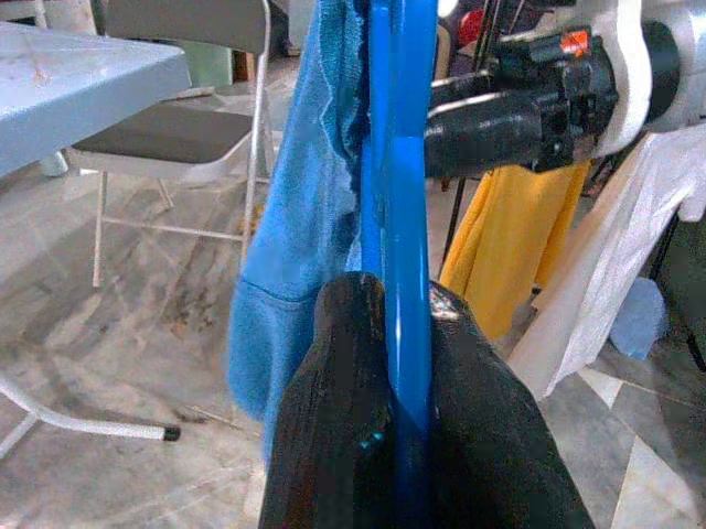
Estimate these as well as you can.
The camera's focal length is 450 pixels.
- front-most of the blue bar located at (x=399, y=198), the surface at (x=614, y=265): the blue bar located at (x=399, y=198)
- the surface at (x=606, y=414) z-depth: 1036 millimeters
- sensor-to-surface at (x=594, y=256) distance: 741 millimeters
